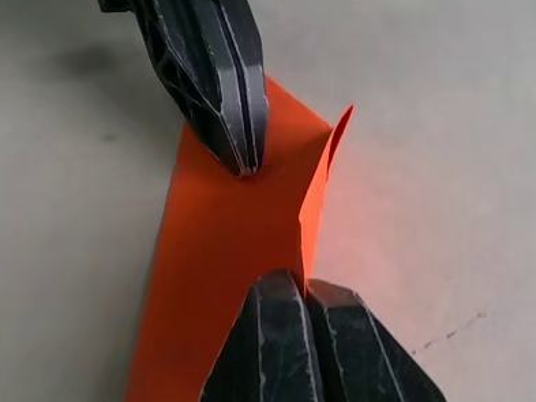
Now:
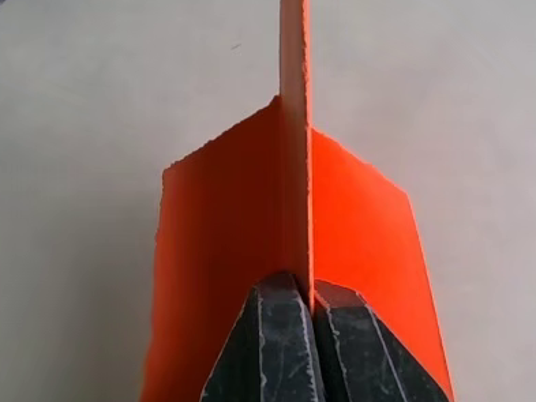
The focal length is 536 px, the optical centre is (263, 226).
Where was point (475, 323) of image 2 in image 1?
out of view
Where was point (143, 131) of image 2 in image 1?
[321, 89]
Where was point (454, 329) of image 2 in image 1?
out of view
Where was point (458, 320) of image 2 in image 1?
out of view
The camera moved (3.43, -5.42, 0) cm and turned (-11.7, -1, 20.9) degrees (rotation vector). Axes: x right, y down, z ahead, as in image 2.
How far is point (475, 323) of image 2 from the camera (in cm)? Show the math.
Same point in image 1: out of view, so can't triangulate
Depth by eye: about 13.1 cm
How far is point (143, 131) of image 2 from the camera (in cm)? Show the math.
Same point in image 1: (321, 89)
Lens distortion: small
Without the rotation = (321, 89) rotated by (11.7, 1, -20.9) degrees = (257, -49)
Parallax in y = -49 - 131 = -180 px
Pixels from centre = -49 - 226 = -275 px
Depth = (focal length * move down - pixels from centre * move ahead) / parallax = (536 * (-5.42) - (-275) * 0) / (-180) = (-2905.12 - 0) / (-180) = -2905.12 / (-180) = 16.1 cm
